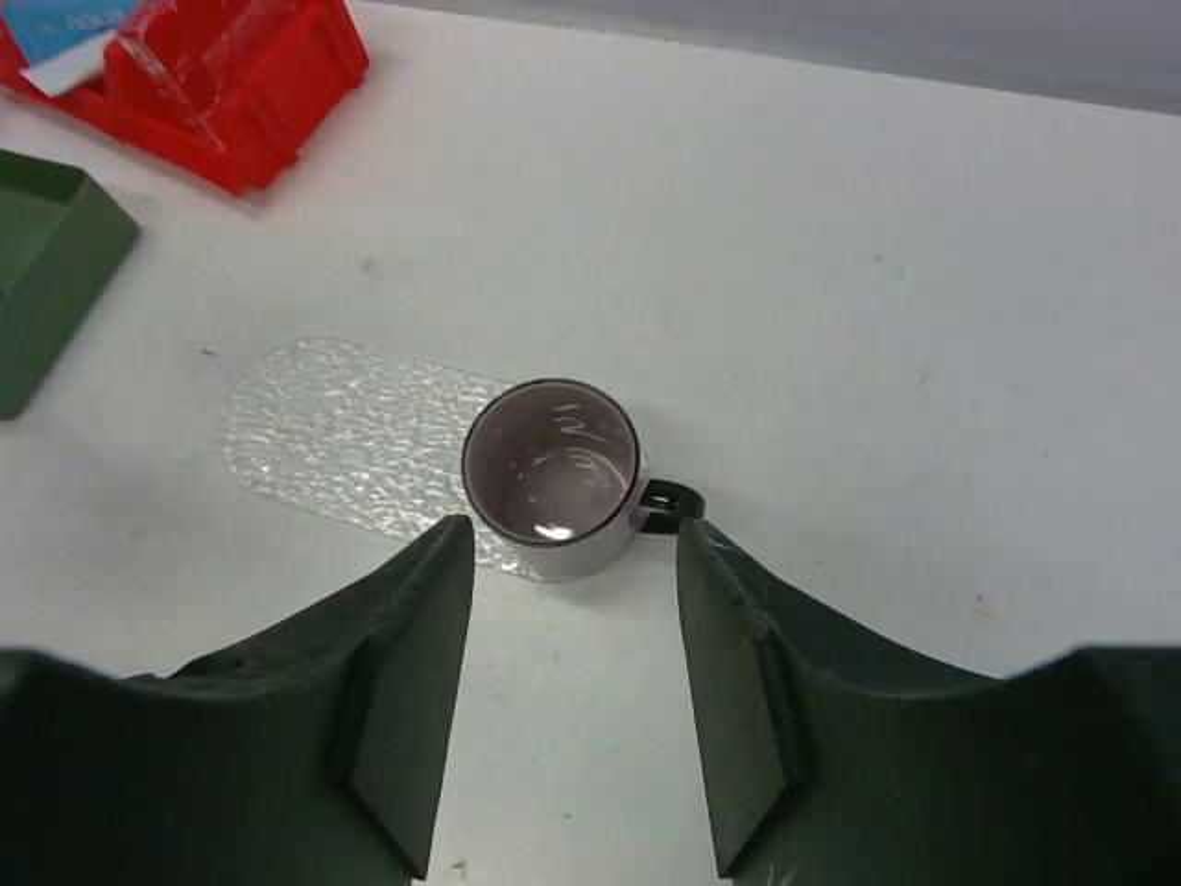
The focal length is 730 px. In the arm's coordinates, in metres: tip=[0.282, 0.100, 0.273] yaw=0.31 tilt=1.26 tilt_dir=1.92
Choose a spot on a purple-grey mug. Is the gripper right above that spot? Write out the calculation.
Purple-grey mug: pixel (556, 469)
Where the gripper would land: (635, 664)
Error right in the picture: about -0.044 m
Error up in the picture: about 0.111 m
Picture right, in the arm's axes = (cos(yaw), sin(yaw)) = (cos(0.31), sin(0.31)) = (0.952, 0.305)
Picture up, in the arm's axes = (-sin(yaw), cos(yaw)) = (-0.305, 0.952)
Move = error right * picture right + error up * picture up = -0.044 * (0.952, 0.305) + 0.111 * (-0.305, 0.952) = (-0.076, 0.092) m
Goal = tip + move = (0.282, 0.100) + (-0.076, 0.092) = (0.206, 0.192) m
Distance to move = sqrt((-0.076)^2 + 0.092^2) = 0.119 m
Lined up (within 0.02 m)? 0.119 >= 0.02, so no
